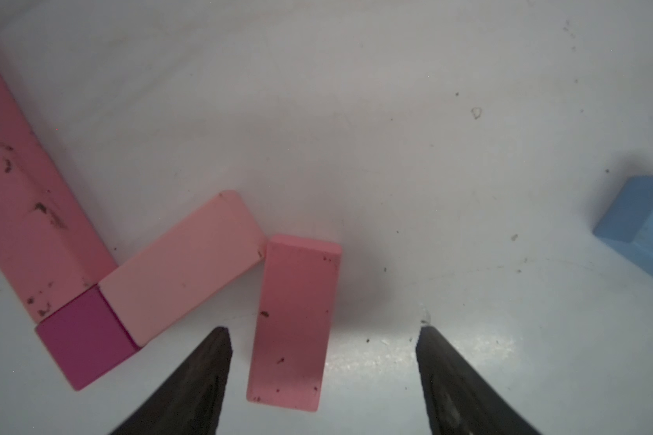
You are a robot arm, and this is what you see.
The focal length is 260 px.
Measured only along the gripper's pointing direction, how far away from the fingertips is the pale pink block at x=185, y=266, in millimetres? 16
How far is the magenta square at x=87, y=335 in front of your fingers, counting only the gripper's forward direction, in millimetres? 6
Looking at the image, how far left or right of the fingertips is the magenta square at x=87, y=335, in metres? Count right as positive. -0.092
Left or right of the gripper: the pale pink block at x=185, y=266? left
